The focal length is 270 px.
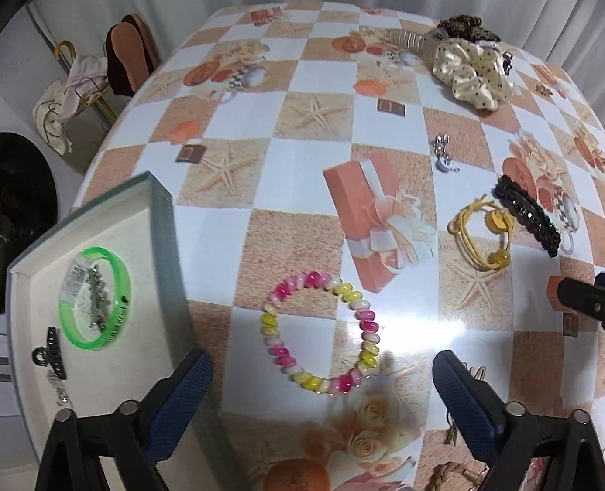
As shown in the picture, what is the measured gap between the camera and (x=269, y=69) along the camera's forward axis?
247 millimetres

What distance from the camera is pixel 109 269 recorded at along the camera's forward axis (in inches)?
6.65

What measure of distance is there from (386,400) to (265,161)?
0.602 ft

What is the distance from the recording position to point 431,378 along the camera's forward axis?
13.6 cm

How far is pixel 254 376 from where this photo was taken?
0.474ft

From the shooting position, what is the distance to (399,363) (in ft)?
0.462

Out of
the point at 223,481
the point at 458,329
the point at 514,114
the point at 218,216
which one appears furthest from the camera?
the point at 514,114

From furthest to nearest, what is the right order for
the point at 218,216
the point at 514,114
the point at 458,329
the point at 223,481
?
the point at 514,114, the point at 218,216, the point at 458,329, the point at 223,481

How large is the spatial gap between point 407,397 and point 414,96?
0.850 feet

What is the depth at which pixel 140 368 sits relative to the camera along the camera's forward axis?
143 millimetres

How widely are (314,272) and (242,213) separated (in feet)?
0.213

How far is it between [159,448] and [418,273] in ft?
0.536

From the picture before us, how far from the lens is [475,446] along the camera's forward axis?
0.054 metres

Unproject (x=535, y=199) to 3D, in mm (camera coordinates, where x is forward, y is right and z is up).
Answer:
(174, 208, 50)

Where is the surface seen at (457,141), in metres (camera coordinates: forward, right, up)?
(0.198, 0.133, 0.096)

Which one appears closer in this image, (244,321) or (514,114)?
(244,321)

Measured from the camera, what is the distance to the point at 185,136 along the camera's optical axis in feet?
0.706

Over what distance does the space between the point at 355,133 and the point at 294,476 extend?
251 mm

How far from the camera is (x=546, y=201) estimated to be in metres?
0.173

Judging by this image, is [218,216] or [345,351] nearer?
[345,351]

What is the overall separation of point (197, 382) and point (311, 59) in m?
0.310

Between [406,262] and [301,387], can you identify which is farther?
[406,262]

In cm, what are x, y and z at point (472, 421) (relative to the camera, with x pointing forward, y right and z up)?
(5.9, 5.4, -5.5)
